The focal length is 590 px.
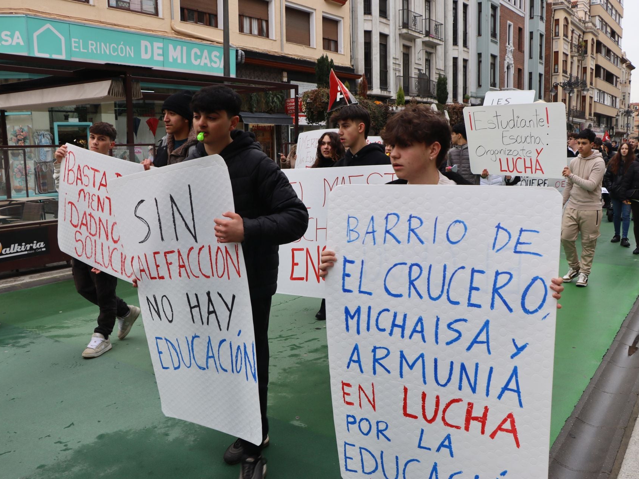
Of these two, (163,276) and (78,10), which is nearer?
(163,276)

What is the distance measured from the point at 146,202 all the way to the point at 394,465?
154 cm

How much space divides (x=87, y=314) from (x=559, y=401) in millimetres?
4290

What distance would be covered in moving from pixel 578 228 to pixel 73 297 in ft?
19.3

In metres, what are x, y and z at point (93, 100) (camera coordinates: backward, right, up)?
(-9.50, -3.62, 2.23)

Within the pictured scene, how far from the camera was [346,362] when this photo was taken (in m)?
2.21

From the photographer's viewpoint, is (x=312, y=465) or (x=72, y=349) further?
(x=72, y=349)

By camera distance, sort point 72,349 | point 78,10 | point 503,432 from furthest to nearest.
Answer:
point 78,10
point 72,349
point 503,432

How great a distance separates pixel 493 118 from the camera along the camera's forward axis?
6.39 meters

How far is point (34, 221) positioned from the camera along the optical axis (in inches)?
302

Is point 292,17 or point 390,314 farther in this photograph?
point 292,17

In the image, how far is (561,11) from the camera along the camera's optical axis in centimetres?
5377

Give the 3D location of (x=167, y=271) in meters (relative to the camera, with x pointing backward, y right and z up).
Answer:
(-2.69, -0.69, -0.15)

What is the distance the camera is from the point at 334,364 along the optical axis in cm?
224

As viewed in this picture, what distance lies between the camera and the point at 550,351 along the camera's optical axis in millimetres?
1860

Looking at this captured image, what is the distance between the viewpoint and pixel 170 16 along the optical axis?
1719 cm

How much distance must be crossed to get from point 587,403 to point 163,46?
15119mm

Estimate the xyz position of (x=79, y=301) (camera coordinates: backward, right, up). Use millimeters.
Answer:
(-6253, -2528, -658)

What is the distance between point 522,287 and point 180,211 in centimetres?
146

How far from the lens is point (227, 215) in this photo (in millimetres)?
2438

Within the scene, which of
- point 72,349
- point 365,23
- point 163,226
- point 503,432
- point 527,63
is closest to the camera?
point 503,432

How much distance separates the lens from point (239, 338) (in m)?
2.57

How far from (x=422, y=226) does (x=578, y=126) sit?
62510 mm
